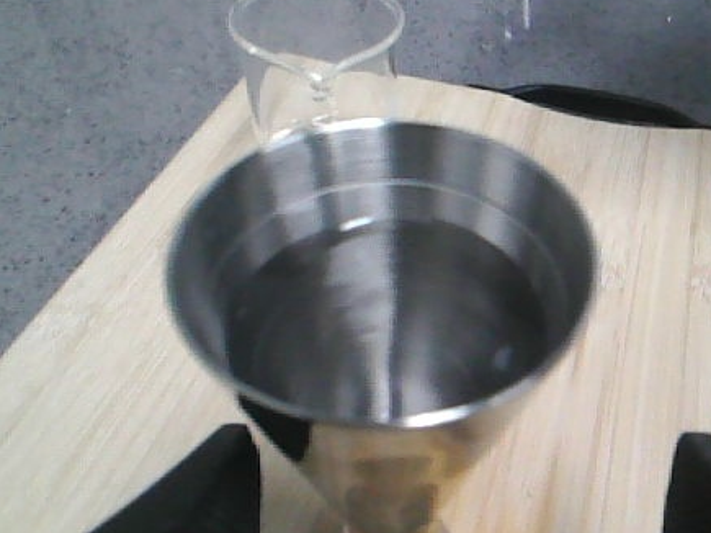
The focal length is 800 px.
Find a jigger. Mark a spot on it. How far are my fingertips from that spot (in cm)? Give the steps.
Where the fingertips would meet: pixel (467, 484), depth ≈ 11.6 cm
Jigger: pixel (380, 278), depth ≈ 10.9 cm
Ahead = object depth − fingertip depth = 10.9 − 11.6 = -0.7 cm
Right of the fingertips ≈ -1.2 cm
Down from the fingertips ≈ -3.0 cm
Straight-line distance = √(ahead² + right² + down²) = √((-0.7)² + (-1.2)² + (-3.0)²) = 3.3 cm
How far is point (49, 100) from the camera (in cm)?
33.0
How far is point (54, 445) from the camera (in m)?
0.198
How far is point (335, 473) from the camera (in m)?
0.089
